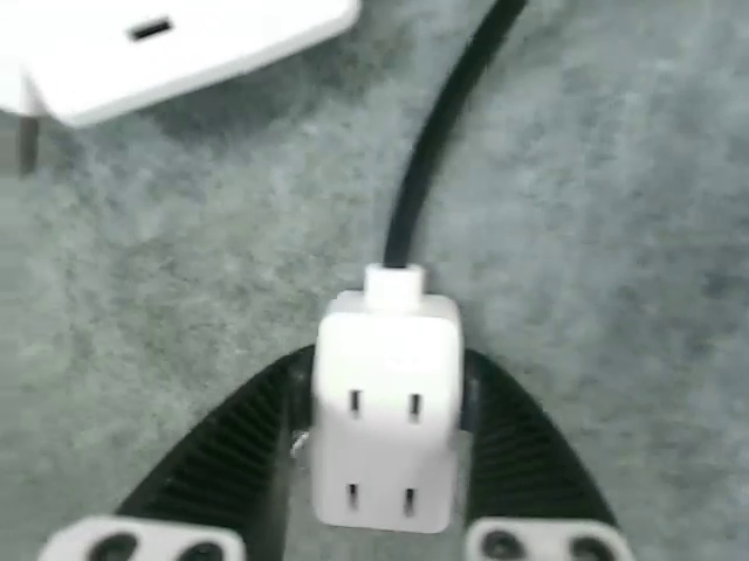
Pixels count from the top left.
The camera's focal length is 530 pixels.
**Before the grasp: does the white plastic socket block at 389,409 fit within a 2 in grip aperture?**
yes

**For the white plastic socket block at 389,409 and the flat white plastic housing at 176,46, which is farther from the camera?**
My answer is the white plastic socket block.

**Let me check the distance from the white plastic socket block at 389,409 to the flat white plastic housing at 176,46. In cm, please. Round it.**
About 7 cm apart.

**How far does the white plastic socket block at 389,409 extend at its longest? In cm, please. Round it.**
6 cm.

